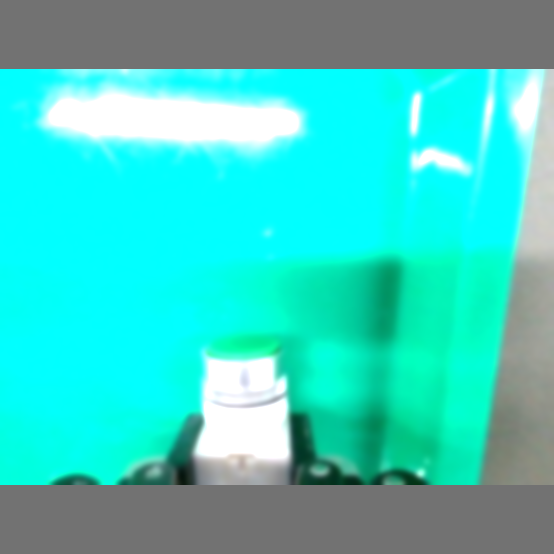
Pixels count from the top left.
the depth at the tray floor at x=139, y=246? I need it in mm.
156 millimeters

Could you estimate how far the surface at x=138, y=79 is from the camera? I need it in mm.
146 millimeters

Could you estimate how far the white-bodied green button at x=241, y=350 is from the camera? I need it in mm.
138 millimeters

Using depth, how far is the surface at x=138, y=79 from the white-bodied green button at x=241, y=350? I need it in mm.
97 millimeters

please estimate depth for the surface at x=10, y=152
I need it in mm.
152 millimeters

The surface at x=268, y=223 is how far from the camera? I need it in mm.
153 millimeters

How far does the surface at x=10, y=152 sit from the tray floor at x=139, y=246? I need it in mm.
55 millimeters

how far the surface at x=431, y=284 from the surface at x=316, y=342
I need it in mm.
47 millimeters

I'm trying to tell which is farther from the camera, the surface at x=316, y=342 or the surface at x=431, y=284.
the surface at x=316, y=342

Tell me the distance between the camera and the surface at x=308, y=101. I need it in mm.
145 millimeters

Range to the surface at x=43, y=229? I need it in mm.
156 millimeters

